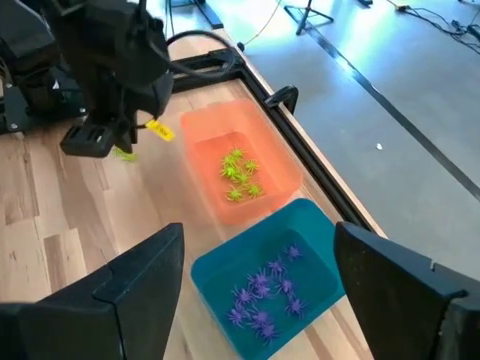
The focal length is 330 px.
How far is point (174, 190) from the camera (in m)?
0.500
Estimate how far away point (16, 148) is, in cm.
52.1
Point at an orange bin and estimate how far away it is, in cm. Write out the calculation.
Location: (225, 126)
Edges: (199, 177), (278, 137)
Size in pixels = sqrt((278 - 199)**2 + (177 - 137)**2) = 89 px
Real size ~ 14.0 cm
Distance from the camera = focal length * real size / size in pixels = 330 * 14.0 / 89 = 51.9 cm
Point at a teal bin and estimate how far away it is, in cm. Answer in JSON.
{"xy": [297, 226], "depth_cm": 46.5}
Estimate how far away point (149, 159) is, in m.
0.531
